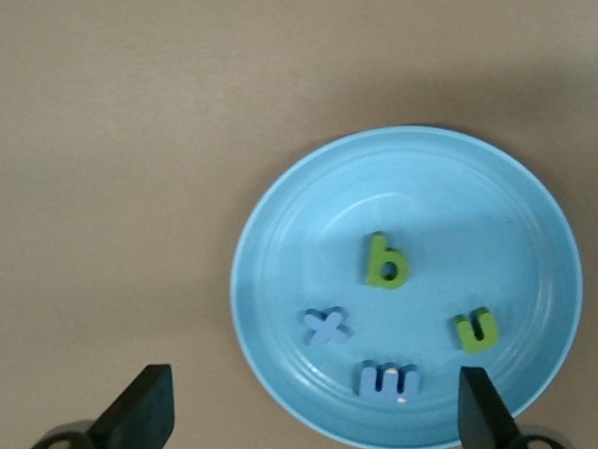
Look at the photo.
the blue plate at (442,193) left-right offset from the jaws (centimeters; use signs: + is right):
+6.7
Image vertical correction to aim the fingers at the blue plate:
up
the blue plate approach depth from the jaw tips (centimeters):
12.6
